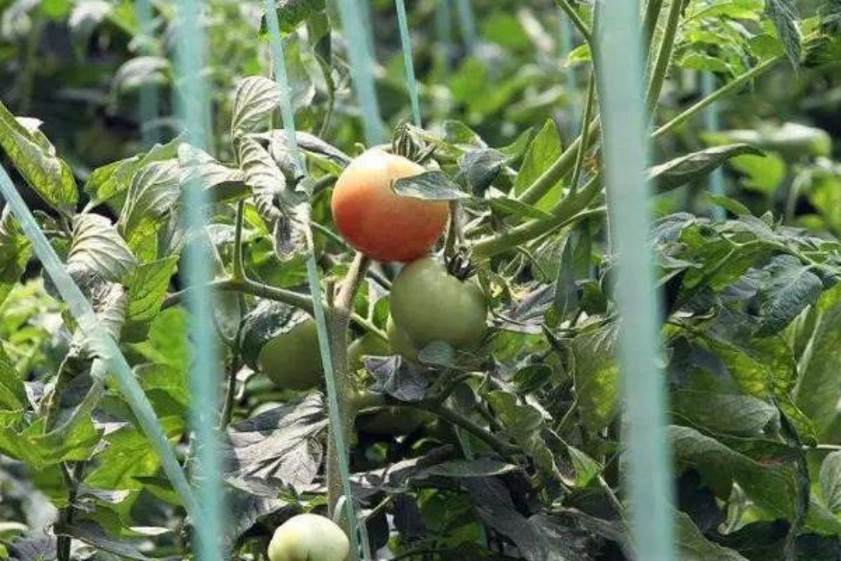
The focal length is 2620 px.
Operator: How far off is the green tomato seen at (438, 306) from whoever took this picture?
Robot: 1.6 m
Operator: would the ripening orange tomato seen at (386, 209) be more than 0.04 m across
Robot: yes
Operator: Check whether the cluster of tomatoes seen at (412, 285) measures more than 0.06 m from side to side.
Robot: yes
